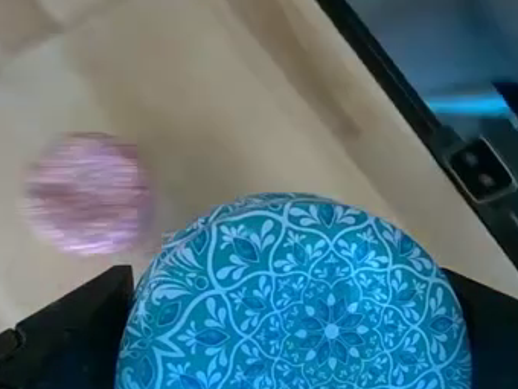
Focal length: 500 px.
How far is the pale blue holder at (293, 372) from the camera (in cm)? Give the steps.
True size ≈ 5.6 cm
Opposite edges: (124, 339), (465, 339)
Size in the image = 465 - 124 = 341 px
Depth = focal length · true size / size in the image = 500 · 5.6 / 341 = 8.2 cm
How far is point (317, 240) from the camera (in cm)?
7.8
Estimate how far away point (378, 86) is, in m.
0.38
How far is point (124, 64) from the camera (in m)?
0.32
